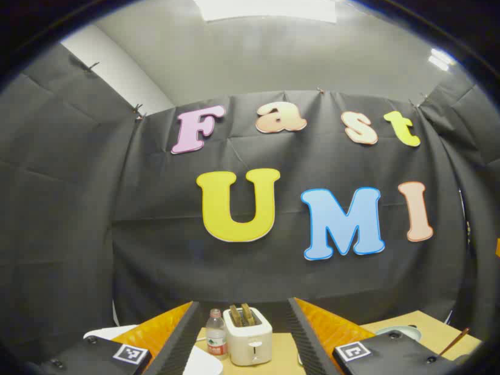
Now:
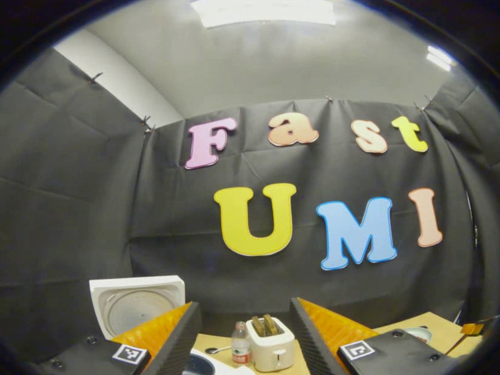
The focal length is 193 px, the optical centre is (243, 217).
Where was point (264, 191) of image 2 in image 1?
[248, 176]
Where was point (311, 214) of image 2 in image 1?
[295, 201]
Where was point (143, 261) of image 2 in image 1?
[124, 245]
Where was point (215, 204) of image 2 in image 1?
[197, 188]
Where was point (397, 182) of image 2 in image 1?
[386, 174]
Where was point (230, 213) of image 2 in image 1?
[211, 197]
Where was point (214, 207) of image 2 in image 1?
[196, 191]
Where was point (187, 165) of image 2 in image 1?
[173, 150]
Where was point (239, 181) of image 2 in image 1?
[223, 165]
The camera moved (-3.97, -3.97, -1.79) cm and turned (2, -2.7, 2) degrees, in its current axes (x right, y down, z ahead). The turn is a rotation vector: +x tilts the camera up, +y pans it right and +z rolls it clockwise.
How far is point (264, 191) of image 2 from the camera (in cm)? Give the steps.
In image 1: (248, 176)
Lens distortion: too large to triangulate
Depth ≈ 81.1 cm
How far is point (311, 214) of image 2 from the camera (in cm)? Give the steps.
In image 1: (295, 201)
Lens distortion: small
With the camera's turn undone = (295, 201) rotated by (-2, 2.7, -2) degrees = (304, 206)
Parallax in y = 206 - 214 = -8 px, too small to triangulate
Depth ≈ 77.0 cm
